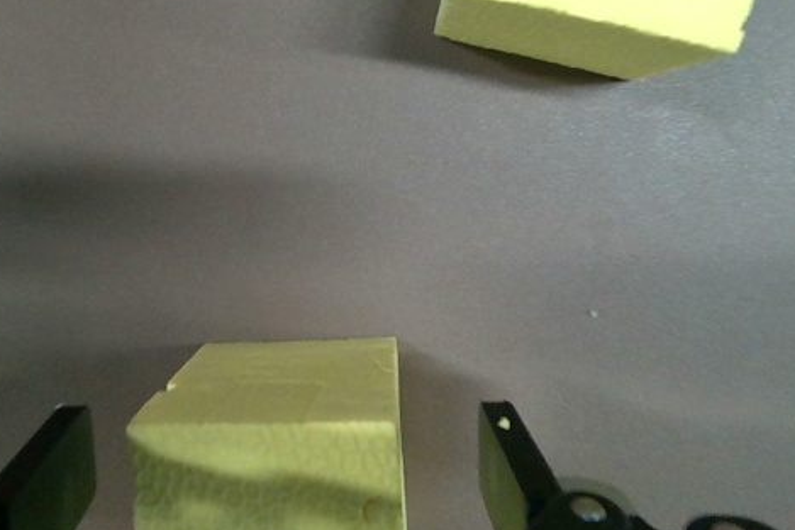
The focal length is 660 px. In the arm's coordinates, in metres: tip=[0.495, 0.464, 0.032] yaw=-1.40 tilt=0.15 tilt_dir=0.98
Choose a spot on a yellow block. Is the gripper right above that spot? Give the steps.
Yellow block: at (268, 451)
Going straight down, the gripper lands at: (287, 412)
Offset right in the picture ≈ 0.000 m
Offset up in the picture ≈ 0.002 m
Picture right, in the arm's axes = (cos(yaw), sin(yaw)) = (cos(-1.40), sin(-1.40)) = (0.170, -0.985)
Picture up, in the arm's axes = (-sin(yaw), cos(yaw)) = (0.985, 0.170)
Move = offset right · picture right + offset up · picture up = 0.000 · (0.170, -0.985) + 0.002 · (0.985, 0.170) = (0.002, 0.000) m
Goal = tip + move = (0.495, 0.464) + (0.002, 0.000) = (0.497, 0.464) m
Distance to move = √(0.002² + 0.000²) = 0.002 m
Lined up (within 0.02 m)? 0.002 < 0.02, so yes
